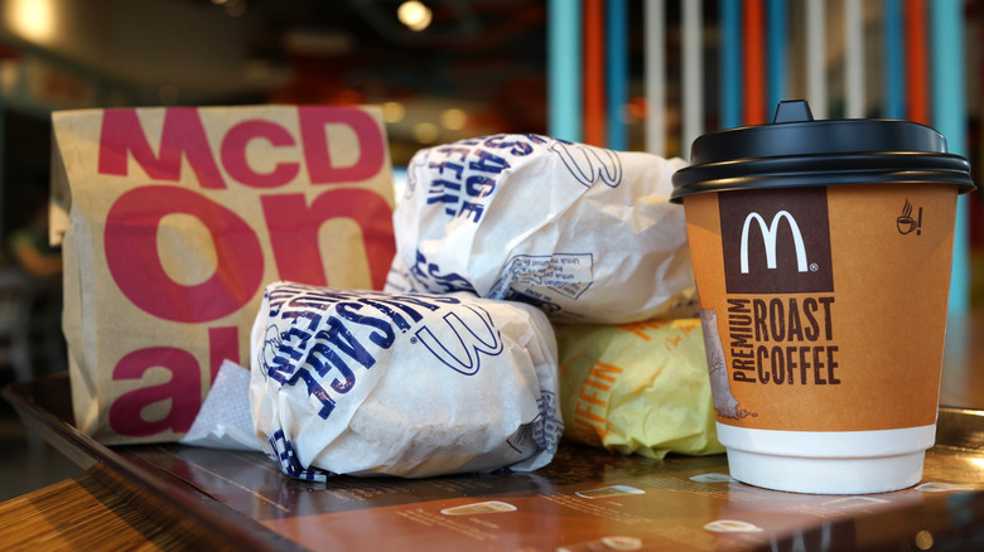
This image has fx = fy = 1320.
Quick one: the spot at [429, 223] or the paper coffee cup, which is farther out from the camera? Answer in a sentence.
Out of the paper coffee cup and the spot at [429, 223], the one further from the camera is the spot at [429, 223].
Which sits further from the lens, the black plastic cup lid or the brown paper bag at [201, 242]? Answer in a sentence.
In terms of distance to the camera, between the brown paper bag at [201, 242] and the black plastic cup lid the larger belongs to the brown paper bag.
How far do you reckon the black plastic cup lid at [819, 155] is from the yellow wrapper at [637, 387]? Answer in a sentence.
The Euclidean distance from the black plastic cup lid at [819, 155] to the yellow wrapper at [637, 387] measures 4.8 inches.
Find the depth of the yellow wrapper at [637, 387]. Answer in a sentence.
Seen from the camera, the yellow wrapper at [637, 387] lies at a depth of 18.7 inches.
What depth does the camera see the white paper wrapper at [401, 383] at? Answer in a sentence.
The white paper wrapper at [401, 383] appears at a camera distance of 16.6 inches.
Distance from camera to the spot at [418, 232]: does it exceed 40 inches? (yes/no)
No.
